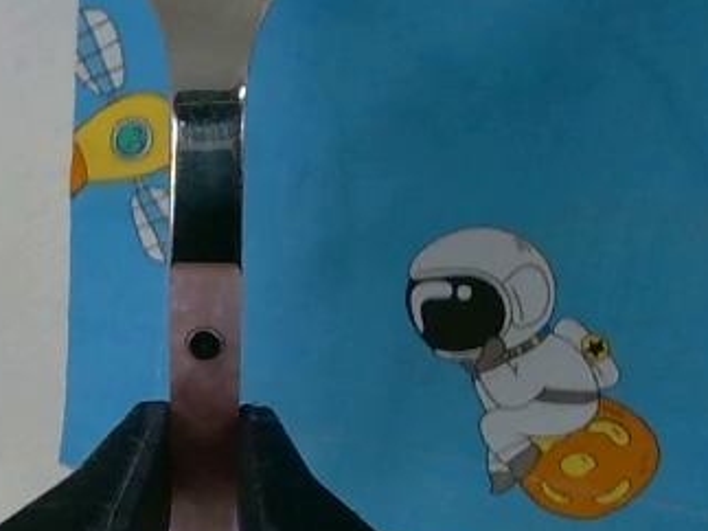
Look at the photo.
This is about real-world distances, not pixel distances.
Q: Pixel 73,222 is how far from pixel 364,433?
A: around 3.9 inches
Q: Pixel 77,218 is how far from pixel 187,240?
A: around 4.3 inches
Q: Pixel 207,477 is how far from pixel 95,270?
A: around 4.3 inches
Q: Depth of pixel 207,477 from the viewer?
A: around 5.5 inches
Q: Depth of pixel 187,240 from the viewer?
A: around 5.2 inches
